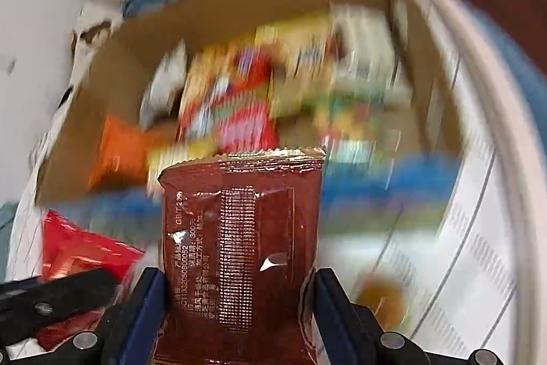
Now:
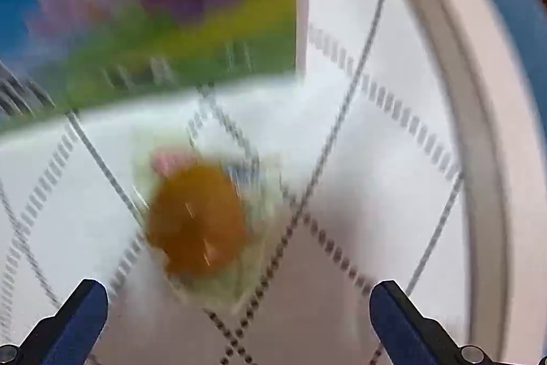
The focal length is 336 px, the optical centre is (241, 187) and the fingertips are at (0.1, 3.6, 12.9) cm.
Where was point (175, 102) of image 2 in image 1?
[371, 242]
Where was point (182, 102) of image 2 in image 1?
[375, 243]
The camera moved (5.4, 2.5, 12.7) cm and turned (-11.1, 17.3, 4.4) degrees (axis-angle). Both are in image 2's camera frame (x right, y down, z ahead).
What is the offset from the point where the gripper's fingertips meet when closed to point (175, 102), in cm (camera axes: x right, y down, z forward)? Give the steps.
Match in image 1: (371, 242)
Lens distortion: too large to triangulate
Depth by eye ≈ 14.4 cm
Right of the camera ≈ -2.9 cm
Down from the camera ≈ -3.8 cm
Offset = (right, down, depth) - fingertips = (-2.9, -3.8, 14.4) - (0.1, 3.6, 12.9) = (-3.0, -7.4, 1.5) cm
Is that point where the fingertips would close? no
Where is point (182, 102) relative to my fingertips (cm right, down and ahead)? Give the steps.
Match in image 1: (375, 243)
Lens distortion: too large to triangulate
Depth by eye ≈ 14.4 cm
Right of the camera ≈ -2.6 cm
Down from the camera ≈ -3.8 cm
Offset = (right, down, depth) - fingertips = (-2.6, -3.8, 14.4) - (0.1, 3.6, 12.9) = (-2.7, -7.4, 1.5) cm
Is that point where the fingertips would close? no
